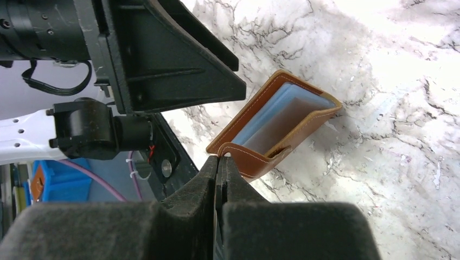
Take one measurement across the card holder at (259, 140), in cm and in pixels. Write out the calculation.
Physical size ≈ 5.1 cm
Edges: (248, 103), (295, 147)
Apparent size = √((295 − 248)² + (147 − 103)²) = 64 px
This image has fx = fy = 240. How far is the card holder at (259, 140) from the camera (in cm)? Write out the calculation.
Distance from the camera = focal length × physical size ÷ apparent size = 240 × 5.1 ÷ 64 = 19.1 cm
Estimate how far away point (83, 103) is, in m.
0.34
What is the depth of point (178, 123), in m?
0.39
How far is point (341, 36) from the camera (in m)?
0.21
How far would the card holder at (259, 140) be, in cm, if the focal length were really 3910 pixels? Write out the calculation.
Distance from the camera = focal length × physical size ÷ apparent size = 3910 × 5.1 ÷ 64 = 311.6 cm
